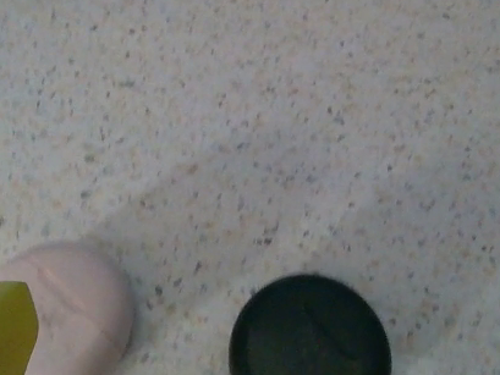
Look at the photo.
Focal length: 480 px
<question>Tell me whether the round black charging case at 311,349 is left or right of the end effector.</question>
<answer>Right for the round black charging case at 311,349.</answer>
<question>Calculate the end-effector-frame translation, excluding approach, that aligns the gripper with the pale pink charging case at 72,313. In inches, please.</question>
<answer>The move is 2.3in left and 1.6in down.</answer>
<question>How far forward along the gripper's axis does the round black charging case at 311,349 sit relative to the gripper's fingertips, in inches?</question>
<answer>The round black charging case at 311,349: 1.1in.</answer>
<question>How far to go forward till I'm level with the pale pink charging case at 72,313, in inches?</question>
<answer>Close to 1.4in.</answer>
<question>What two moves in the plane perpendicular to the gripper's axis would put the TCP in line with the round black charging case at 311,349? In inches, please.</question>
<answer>Move 0.5in right and 1.8in down.</answer>
